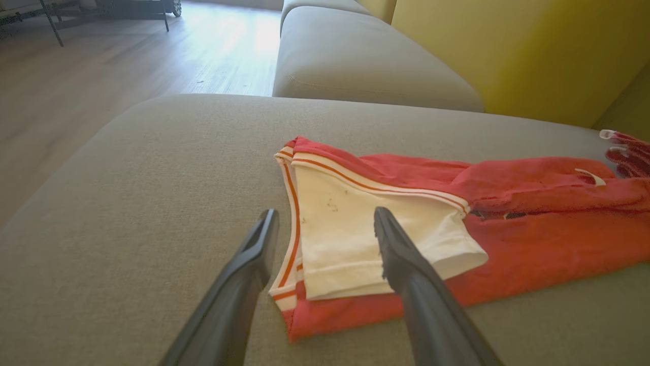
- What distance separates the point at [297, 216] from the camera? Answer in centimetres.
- around 21.7 cm
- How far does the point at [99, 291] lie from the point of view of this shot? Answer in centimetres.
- around 16.3 cm
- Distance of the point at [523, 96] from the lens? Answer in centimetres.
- around 62.9 cm
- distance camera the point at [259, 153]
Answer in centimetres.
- around 28.1 cm
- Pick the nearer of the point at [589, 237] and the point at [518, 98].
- the point at [589, 237]
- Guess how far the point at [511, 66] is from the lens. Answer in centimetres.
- around 63.4 cm
